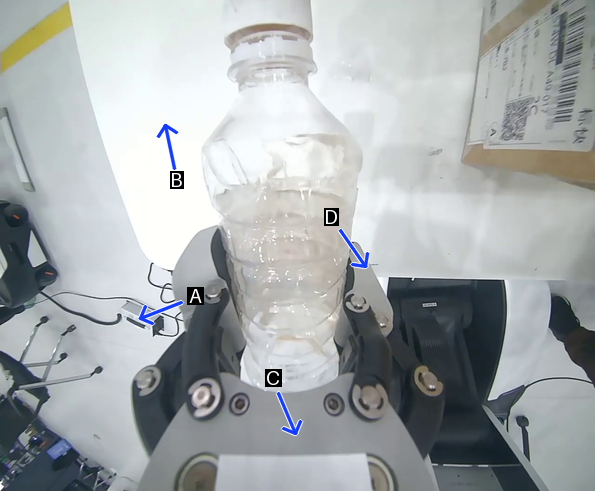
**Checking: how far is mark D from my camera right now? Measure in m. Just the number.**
0.113

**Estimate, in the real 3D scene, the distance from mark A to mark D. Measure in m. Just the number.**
1.665

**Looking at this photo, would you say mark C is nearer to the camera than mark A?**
yes

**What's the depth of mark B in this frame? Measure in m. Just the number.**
0.279

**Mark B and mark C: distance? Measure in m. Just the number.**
0.346

